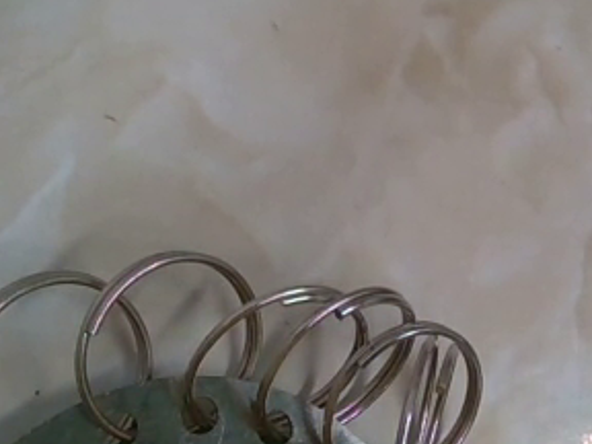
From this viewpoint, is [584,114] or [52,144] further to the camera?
[584,114]

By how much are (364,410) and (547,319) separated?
0.106ft

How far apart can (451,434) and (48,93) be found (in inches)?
2.70

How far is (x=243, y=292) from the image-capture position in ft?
0.344

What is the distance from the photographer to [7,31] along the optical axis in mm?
107

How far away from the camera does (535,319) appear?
0.117 metres

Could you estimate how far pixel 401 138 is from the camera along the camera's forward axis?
0.390 ft

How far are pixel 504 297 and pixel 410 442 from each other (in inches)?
1.04

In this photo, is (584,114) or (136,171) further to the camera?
(584,114)

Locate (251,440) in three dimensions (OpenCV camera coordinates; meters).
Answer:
(-0.005, 0.027, 0.100)

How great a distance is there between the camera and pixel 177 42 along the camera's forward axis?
0.113 meters

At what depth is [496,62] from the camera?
128 mm

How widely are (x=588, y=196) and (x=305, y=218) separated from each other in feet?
0.158

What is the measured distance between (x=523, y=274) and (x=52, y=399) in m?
0.067

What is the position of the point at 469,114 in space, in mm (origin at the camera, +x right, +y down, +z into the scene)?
(27, -17, 124)

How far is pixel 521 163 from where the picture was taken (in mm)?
124

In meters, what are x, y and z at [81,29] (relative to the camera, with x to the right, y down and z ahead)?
(-0.028, -0.025, 0.110)

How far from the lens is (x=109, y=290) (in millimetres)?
100

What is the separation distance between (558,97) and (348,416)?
0.208 feet

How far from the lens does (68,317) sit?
0.099 meters

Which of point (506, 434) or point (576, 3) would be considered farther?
point (576, 3)
